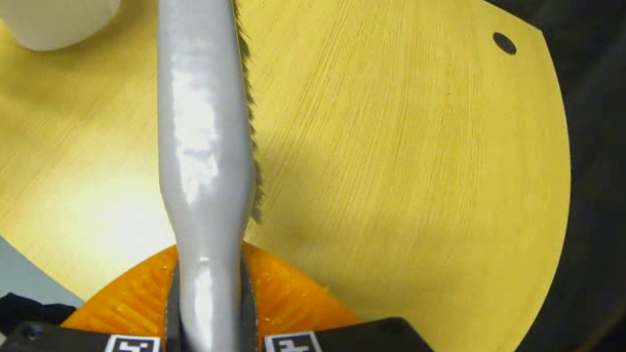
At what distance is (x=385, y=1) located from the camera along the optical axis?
0.435 meters

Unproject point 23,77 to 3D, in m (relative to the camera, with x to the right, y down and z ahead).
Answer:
(-0.331, -0.128, 0.271)

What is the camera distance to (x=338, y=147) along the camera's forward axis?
32.0 cm

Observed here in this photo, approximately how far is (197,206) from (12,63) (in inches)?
15.98

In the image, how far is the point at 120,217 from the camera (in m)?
0.249

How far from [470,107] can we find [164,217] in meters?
0.367

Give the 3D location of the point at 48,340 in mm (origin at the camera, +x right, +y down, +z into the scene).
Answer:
(-60, 52, 56)

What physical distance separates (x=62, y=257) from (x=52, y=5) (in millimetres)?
300

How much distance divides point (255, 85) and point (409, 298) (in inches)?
10.92

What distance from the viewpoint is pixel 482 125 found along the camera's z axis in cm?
37.6

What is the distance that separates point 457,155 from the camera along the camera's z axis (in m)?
0.349

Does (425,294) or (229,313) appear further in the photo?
(425,294)

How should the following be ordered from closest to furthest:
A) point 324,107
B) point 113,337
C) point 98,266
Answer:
1. point 113,337
2. point 98,266
3. point 324,107

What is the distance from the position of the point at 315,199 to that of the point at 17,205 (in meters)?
0.279

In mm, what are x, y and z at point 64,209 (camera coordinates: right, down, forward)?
(-213, 41, 237)

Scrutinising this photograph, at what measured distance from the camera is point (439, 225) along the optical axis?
1.028 ft

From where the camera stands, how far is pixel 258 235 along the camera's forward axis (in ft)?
0.897

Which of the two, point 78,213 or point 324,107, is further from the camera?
point 324,107

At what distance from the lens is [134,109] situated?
0.949ft

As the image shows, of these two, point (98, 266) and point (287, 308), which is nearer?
point (287, 308)

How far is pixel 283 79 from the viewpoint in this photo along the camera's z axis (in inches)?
13.32

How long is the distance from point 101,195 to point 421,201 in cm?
29.5

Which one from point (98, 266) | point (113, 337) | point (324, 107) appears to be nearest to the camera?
point (113, 337)
